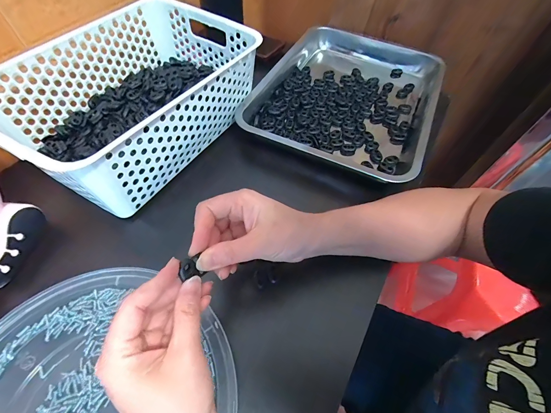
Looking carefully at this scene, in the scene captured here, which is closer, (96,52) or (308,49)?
(96,52)

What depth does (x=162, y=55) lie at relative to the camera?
49.1 cm

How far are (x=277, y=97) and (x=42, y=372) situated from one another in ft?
1.537

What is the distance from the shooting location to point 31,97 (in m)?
0.363

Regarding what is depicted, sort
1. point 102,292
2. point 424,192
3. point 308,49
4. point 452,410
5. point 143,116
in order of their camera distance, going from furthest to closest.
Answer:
point 308,49
point 143,116
point 424,192
point 102,292
point 452,410

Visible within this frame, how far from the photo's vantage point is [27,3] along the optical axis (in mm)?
358

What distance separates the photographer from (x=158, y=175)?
340 mm

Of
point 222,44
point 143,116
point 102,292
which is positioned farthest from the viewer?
point 222,44

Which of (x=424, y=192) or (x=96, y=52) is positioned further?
(x=96, y=52)

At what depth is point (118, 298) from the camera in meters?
0.282

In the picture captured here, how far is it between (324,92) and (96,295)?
0.465m

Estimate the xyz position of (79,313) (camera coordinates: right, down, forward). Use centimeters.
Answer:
(-19.4, 10.6, 27.3)

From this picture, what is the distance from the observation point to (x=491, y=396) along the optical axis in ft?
0.675

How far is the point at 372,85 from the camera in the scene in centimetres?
54.2

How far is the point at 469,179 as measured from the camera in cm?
96.9

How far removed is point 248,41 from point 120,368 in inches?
16.51

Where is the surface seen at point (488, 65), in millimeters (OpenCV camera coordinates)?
(591, -391, 768)

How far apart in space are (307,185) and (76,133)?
13.22 inches

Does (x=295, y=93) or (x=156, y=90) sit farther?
(x=295, y=93)

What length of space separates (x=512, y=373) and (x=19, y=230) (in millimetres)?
468

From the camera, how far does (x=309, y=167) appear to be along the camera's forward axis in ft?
1.327

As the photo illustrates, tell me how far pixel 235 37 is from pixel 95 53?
208mm

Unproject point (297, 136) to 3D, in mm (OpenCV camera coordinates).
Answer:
(35, -110, 433)
